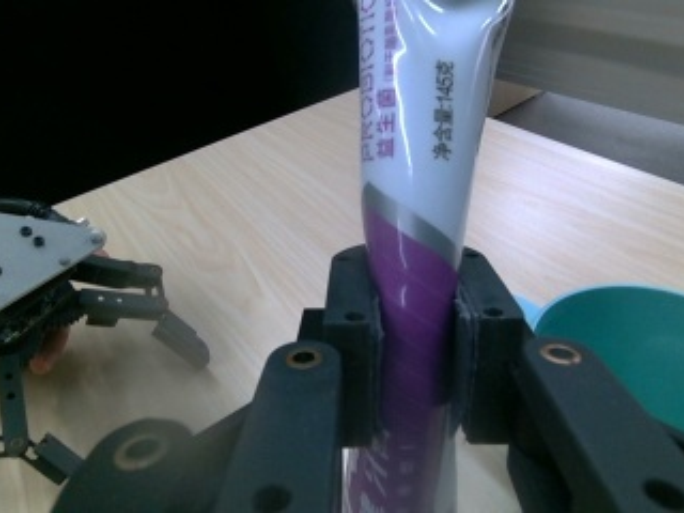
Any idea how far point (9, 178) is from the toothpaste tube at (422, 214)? 87.0 cm
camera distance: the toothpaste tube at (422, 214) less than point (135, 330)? yep
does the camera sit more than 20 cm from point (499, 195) yep
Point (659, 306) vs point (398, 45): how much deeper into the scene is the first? 10.3 cm
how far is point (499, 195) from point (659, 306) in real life 25.4 cm
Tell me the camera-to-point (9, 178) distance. 75.4 cm
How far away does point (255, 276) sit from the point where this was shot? 38.1 cm
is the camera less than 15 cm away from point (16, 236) nope
